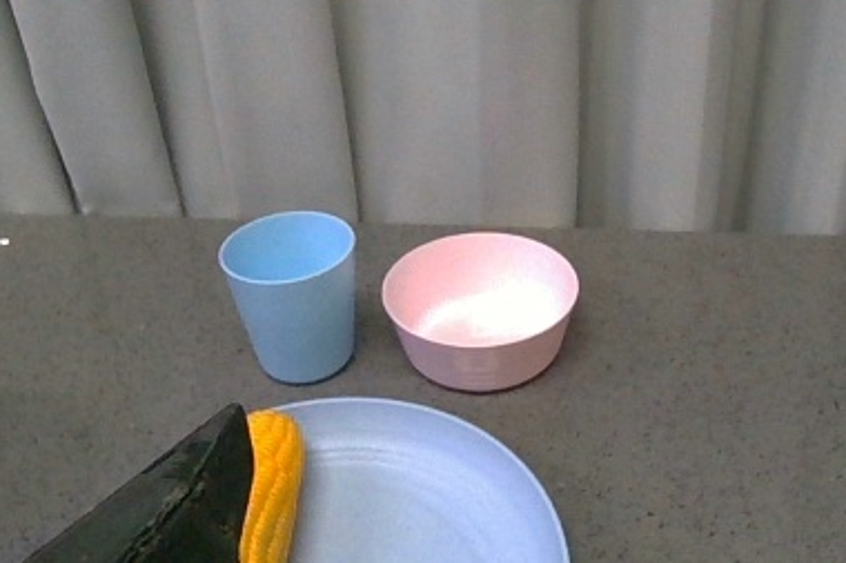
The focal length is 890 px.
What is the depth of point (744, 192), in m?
0.710
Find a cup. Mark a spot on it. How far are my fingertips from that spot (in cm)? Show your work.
Where the fingertips would meet: at (596, 427), depth ≈ 10.0 cm
Cup: at (286, 261), depth ≈ 54.5 cm
Forward = object depth - fingertip depth = 54.5 - 10.0 = 44.5 cm
Right of the fingertips ≈ -15.6 cm
Down from the fingertips ≈ -0.2 cm
Total distance = sqrt(forward^2 + right^2 + down^2) = sqrt(44.5^2 + (-15.6)^2 + (-0.2)^2) = 47.2 cm
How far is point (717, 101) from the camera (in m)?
0.641
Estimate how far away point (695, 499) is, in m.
0.449
